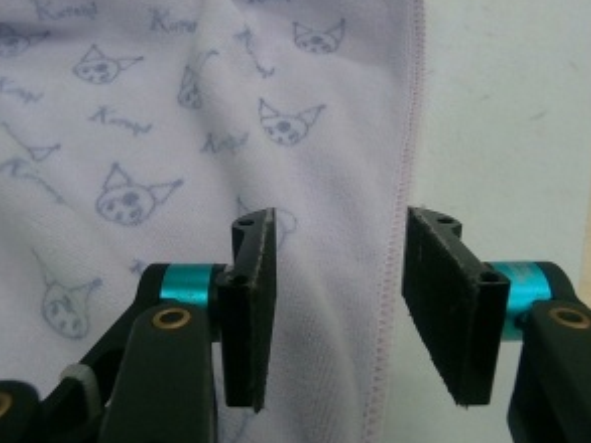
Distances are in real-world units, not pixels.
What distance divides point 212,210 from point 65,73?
103 mm

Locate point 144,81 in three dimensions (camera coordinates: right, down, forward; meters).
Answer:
(-0.061, -0.057, 0.177)

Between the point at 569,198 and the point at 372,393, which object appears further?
the point at 569,198

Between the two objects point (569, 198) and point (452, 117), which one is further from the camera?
point (452, 117)

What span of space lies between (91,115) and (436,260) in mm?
145

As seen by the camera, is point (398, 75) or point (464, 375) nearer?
point (464, 375)

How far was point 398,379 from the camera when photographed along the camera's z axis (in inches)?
4.89

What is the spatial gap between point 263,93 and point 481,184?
89 millimetres

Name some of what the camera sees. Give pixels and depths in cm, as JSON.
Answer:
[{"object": "towel", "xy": [71, 139], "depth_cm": 16.4}]

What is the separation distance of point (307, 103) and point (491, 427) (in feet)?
0.40

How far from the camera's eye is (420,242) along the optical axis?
90 millimetres

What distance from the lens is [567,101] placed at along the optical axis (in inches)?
7.41

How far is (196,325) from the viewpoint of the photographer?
0.07 metres

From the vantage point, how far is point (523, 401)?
68 mm

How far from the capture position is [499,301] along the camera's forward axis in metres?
0.07

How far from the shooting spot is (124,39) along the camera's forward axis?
189 millimetres

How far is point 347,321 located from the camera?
10.5 centimetres

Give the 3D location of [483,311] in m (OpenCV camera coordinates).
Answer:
(0.030, 0.015, 0.070)
